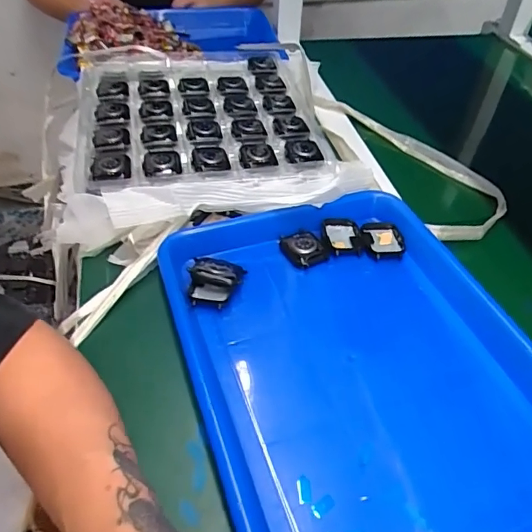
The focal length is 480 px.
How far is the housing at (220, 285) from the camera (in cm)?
43.1
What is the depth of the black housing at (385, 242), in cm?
48.2
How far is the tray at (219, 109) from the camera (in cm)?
60.3
